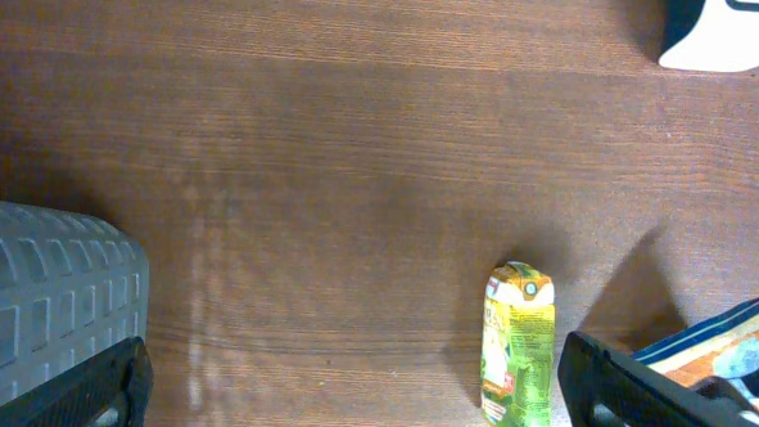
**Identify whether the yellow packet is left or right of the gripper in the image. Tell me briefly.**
Looks like right.

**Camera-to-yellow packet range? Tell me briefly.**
Around 0.332m.

